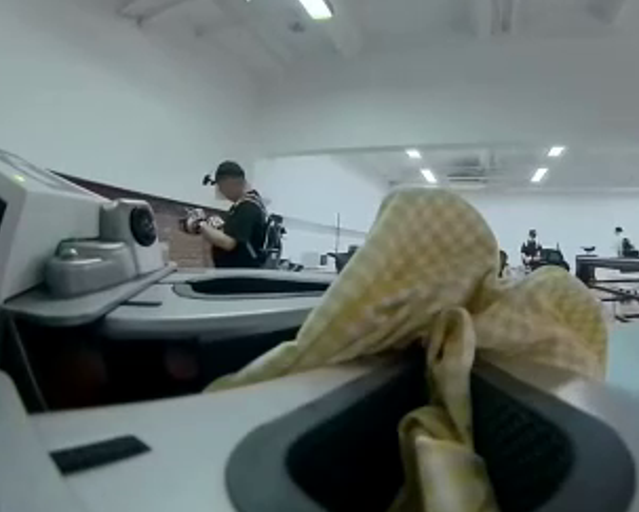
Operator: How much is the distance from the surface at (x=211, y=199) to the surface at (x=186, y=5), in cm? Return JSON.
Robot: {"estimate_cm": 187.6}
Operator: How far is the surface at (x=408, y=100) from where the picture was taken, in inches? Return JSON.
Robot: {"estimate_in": 115.3}
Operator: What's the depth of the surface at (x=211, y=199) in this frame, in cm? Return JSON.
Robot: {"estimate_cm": 348.4}
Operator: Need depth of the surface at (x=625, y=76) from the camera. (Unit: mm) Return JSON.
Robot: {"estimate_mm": 1849}
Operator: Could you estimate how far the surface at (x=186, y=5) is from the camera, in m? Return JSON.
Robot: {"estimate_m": 2.122}
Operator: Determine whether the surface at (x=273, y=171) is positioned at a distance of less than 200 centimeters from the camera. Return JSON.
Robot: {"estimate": false}
